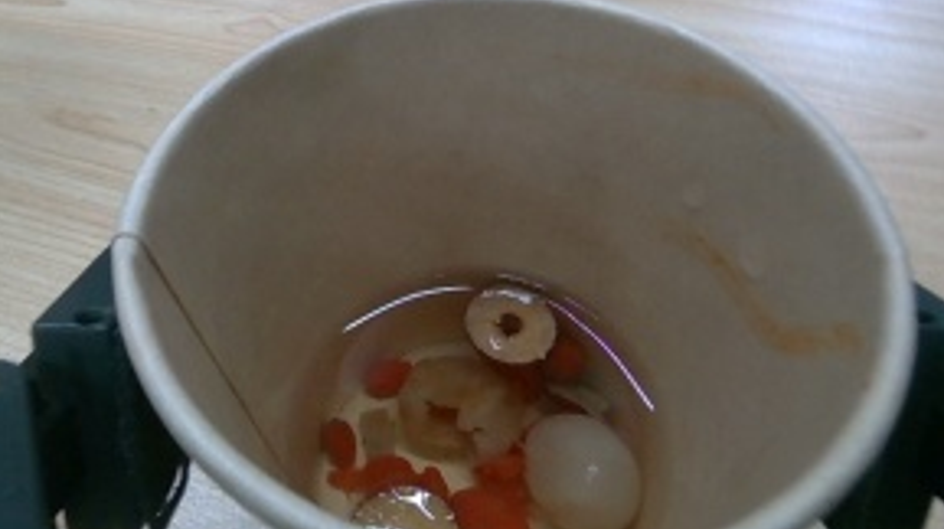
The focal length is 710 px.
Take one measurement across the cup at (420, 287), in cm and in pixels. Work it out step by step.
Actual span: about 7.4 cm
Edge pixels: (115, 287), (909, 287)
Span in the image = 909 - 115 = 794 px
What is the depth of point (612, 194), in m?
0.11
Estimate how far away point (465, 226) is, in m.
0.13
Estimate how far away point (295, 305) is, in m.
0.11
